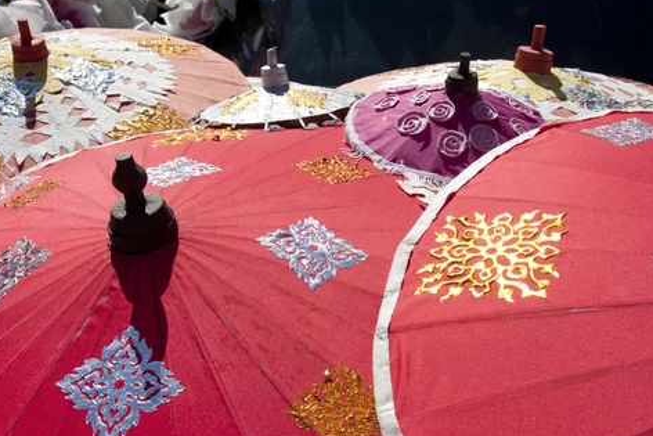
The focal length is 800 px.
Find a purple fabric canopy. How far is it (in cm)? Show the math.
Position in the image: (435, 129)
Edge pixels: (346, 136), (543, 121)
Apparent span = √((543 - 346)² + (136 - 121)²) = 198 px
True span ≈ 32.0 cm
Depth = focal length × true span / apparent span = 800 × 32.0 / 198 = 129.3 cm
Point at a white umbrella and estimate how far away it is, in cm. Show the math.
Position in the image: (280, 103)
Edge pixels: (199, 114), (360, 96)
Apparent span = √((360 - 199)² + (114 - 96)²) = 162 px
True span ≈ 31.4 cm
Depth = focal length × true span / apparent span = 800 × 31.4 / 162 = 155.1 cm
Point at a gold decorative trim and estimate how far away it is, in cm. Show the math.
Position in the image: (494, 255)
Edge pixels: (418, 270), (566, 233)
Apparent span = √((566 - 418)² + (270 - 233)²) = 153 px
True span ≈ 17.8 cm
Depth = focal length × true span / apparent span = 800 × 17.8 / 153 = 93.1 cm
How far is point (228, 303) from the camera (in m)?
0.993
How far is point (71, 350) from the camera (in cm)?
96.9
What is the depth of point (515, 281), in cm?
90.9
